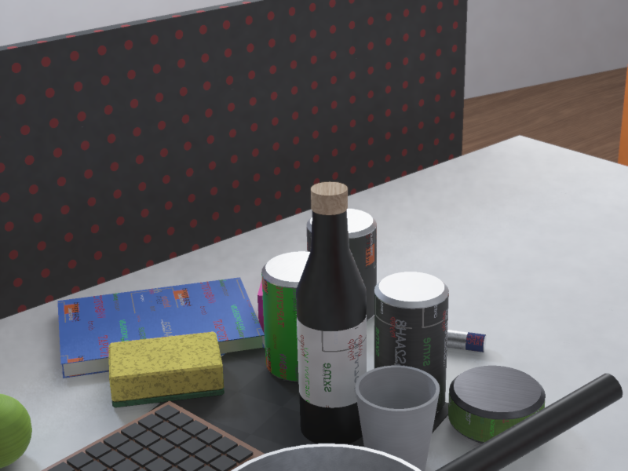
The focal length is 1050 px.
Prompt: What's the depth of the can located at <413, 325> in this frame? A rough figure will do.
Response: 91 centimeters

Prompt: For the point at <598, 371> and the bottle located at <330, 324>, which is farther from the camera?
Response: The point at <598, 371>

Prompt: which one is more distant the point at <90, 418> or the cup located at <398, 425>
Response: The point at <90, 418>

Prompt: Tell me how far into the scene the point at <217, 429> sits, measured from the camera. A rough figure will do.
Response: 92 centimeters

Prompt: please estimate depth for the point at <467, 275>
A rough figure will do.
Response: 122 centimeters

